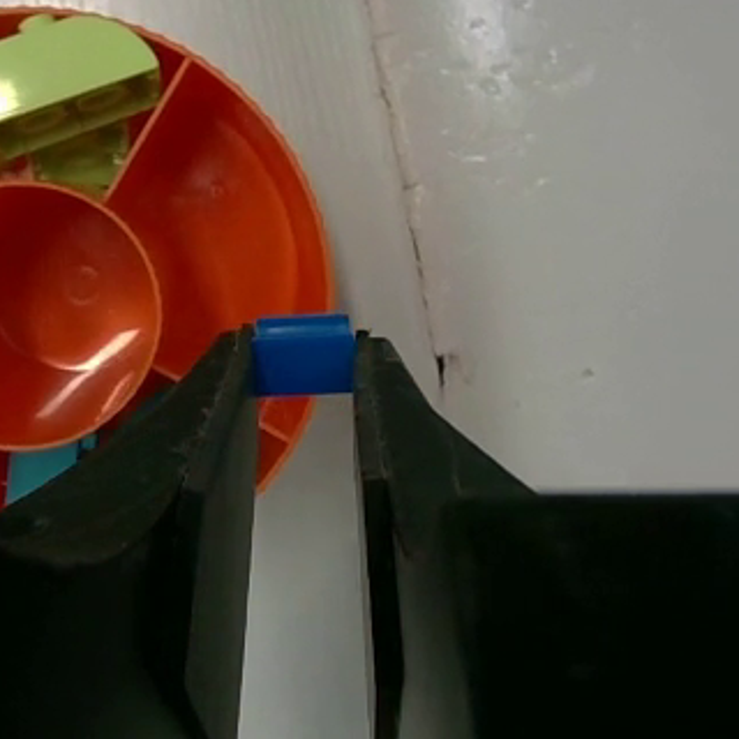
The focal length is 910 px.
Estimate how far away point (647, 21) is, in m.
0.338
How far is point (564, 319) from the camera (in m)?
0.339
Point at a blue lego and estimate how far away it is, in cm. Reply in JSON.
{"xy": [301, 354], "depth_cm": 14.1}
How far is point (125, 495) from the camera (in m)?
0.082
